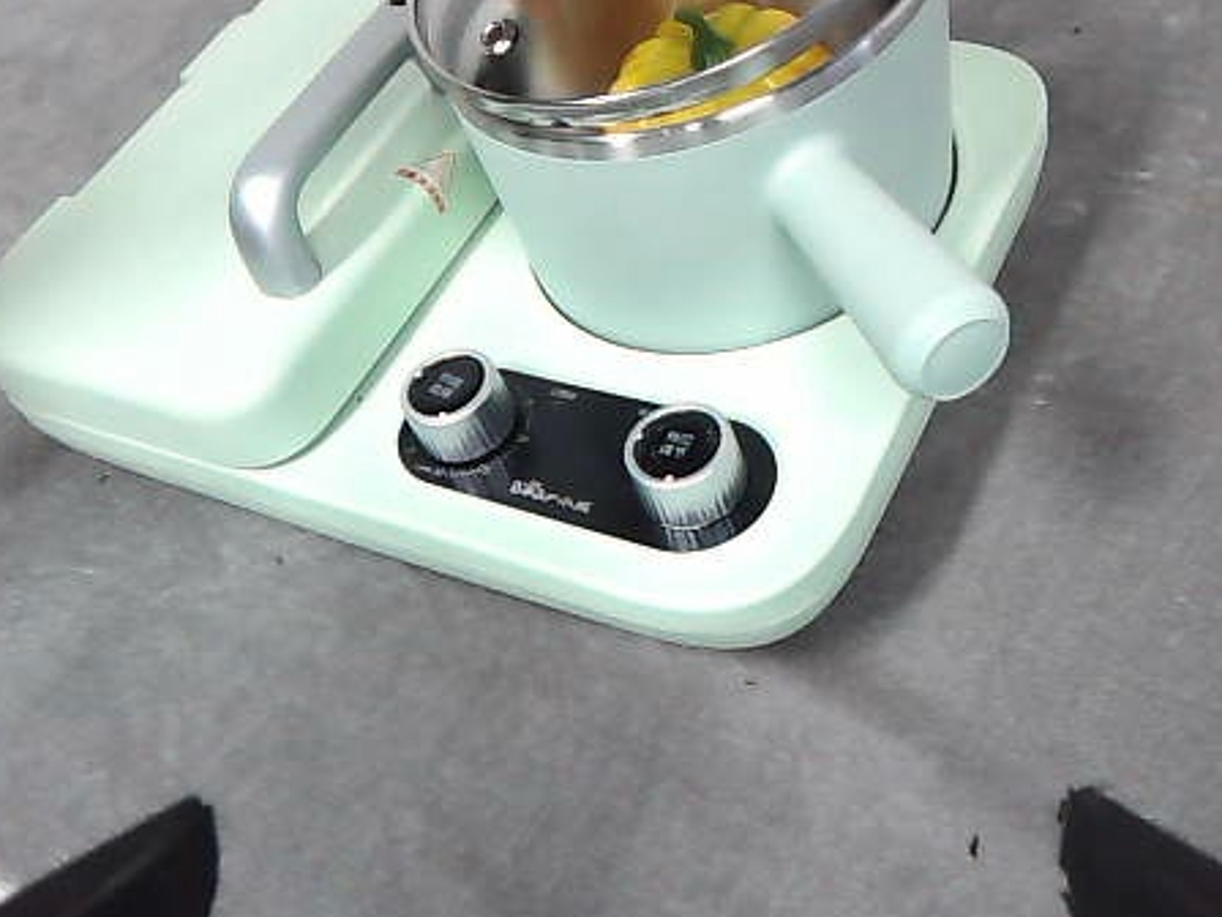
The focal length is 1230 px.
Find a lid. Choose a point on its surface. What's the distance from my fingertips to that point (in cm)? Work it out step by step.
Where the fingertips would meet: at (648, 834), depth ≈ 12.3 cm
Lid: at (541, 4), depth ≈ 38.5 cm
Ahead = object depth - fingertip depth = 38.5 - 12.3 = 26.2 cm
Right of the fingertips ≈ -3.1 cm
Down from the fingertips ≈ -19.7 cm
Total distance = √(ahead² + right² + down²) = √(26.2² + (-3.1)² + (-19.7)²) = 32.9 cm
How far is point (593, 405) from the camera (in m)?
0.40
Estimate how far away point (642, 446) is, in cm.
36.0
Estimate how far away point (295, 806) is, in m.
0.41
